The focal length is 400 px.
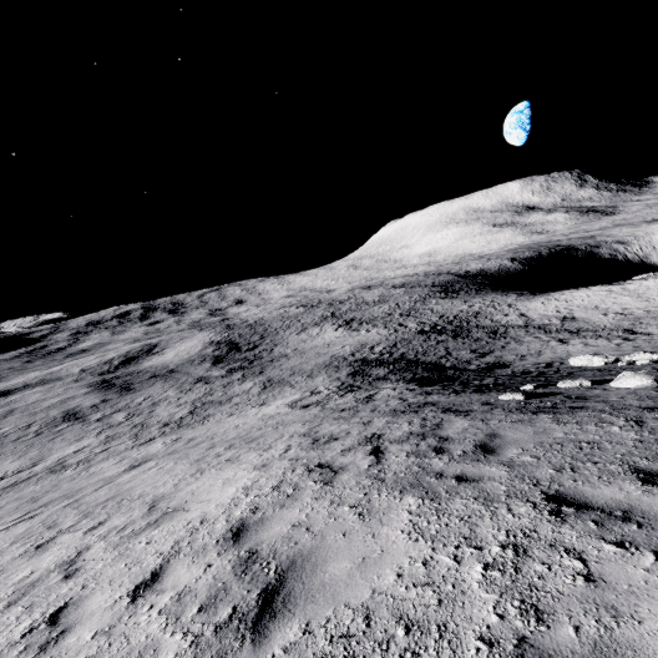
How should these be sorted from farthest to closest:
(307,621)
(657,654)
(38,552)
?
1. (38,552)
2. (307,621)
3. (657,654)

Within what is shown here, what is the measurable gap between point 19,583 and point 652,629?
26.1ft

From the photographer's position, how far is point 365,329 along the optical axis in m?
54.9

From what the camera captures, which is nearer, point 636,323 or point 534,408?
point 534,408

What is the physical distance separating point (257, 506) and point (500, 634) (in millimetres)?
4128

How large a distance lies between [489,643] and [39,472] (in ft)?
76.6

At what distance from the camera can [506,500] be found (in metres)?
4.48

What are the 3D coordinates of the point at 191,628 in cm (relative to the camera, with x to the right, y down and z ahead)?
(-128, 278, 374)

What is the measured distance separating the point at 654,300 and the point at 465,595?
143 ft

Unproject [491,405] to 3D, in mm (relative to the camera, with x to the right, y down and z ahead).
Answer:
(4012, 1908, 9923)

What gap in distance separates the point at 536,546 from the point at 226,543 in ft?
12.1

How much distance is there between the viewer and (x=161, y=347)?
7448cm

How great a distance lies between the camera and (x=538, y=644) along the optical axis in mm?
2617

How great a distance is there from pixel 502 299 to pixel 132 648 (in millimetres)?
58887

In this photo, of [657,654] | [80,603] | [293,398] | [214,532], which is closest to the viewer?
[657,654]

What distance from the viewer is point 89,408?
37383 millimetres

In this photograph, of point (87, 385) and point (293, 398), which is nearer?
point (293, 398)

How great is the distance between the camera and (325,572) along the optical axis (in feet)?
13.2

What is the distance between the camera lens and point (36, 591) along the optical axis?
5.65 meters

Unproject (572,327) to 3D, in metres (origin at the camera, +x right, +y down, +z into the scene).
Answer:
(21.47, -0.11, 35.37)

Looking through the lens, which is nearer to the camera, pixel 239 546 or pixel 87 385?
pixel 239 546

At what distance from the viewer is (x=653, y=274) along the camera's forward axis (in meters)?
48.3

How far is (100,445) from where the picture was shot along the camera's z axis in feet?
75.6
